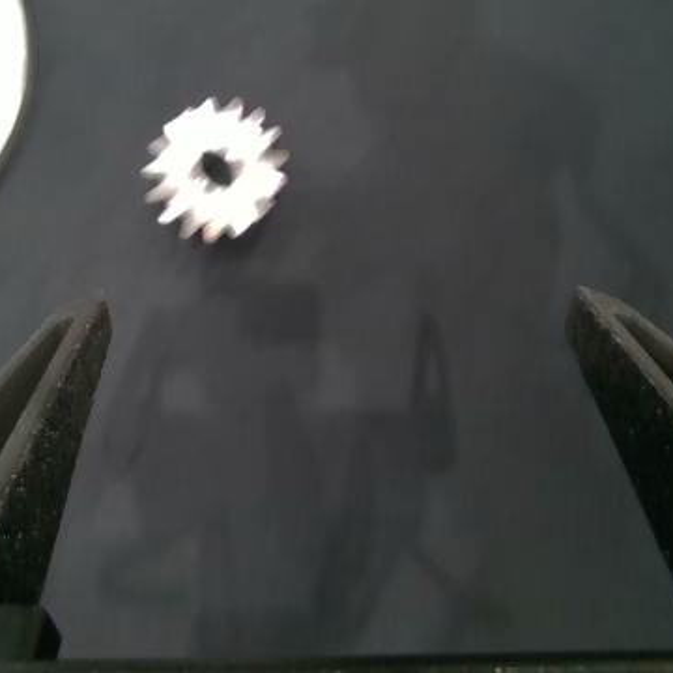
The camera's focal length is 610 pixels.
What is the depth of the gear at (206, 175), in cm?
20.0
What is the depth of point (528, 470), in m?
0.233
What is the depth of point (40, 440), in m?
0.088
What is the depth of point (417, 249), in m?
0.224
